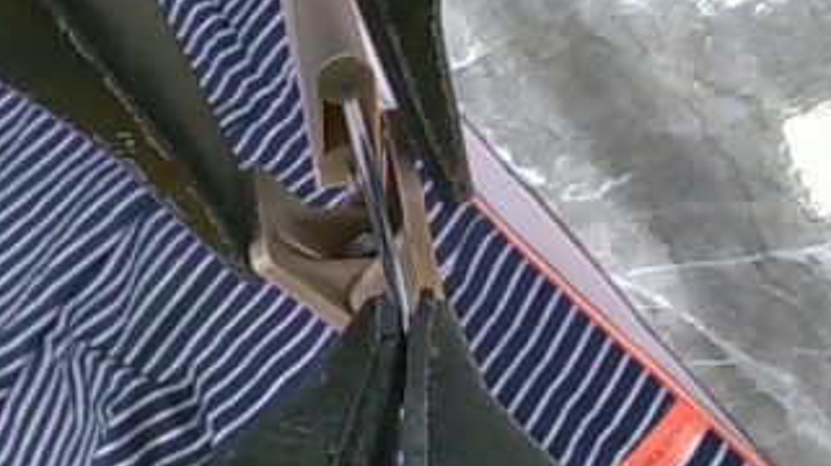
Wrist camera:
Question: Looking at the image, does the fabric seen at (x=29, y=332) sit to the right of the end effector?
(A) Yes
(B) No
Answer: B

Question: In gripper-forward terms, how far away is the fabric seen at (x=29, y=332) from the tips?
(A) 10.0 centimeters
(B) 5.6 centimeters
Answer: A

